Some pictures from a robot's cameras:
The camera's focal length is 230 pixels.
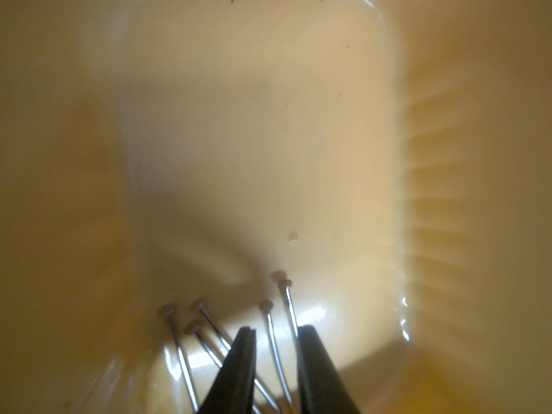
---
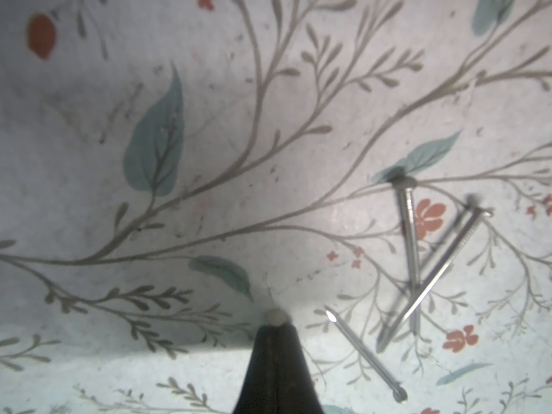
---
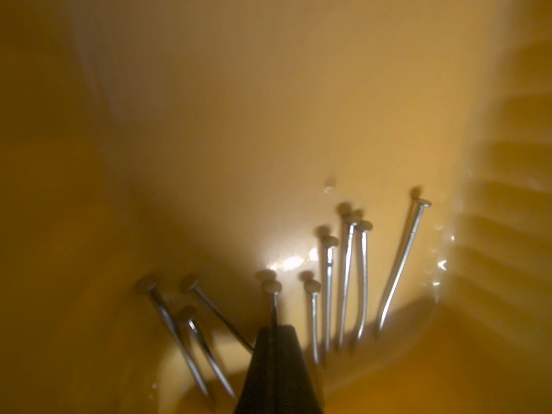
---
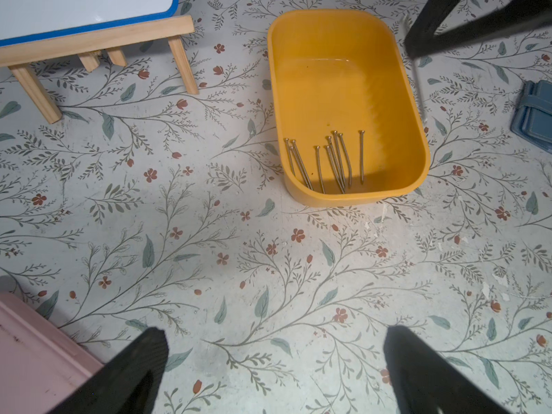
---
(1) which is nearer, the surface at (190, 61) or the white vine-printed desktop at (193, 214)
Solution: I'd say the white vine-printed desktop at (193, 214).
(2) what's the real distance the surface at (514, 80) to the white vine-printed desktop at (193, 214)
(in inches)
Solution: That's roughly 21.2 in.
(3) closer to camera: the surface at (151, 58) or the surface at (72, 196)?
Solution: Closer: the surface at (72, 196)
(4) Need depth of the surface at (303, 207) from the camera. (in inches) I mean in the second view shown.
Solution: Somewhere near 2.9 in.
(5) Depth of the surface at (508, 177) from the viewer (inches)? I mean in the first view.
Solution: It's roughly 3.6 in from the lens.
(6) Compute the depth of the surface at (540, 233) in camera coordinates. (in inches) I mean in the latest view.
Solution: I'd estimate 12.2 in.
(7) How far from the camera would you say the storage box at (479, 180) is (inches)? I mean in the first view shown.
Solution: 3.9 in from the camera.
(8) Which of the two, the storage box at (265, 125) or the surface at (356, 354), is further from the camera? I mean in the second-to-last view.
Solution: The surface at (356, 354) is deeper.
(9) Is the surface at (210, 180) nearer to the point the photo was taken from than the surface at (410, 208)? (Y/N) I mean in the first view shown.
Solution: Y
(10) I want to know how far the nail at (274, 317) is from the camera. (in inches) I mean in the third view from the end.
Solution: 3.6 in from the camera.
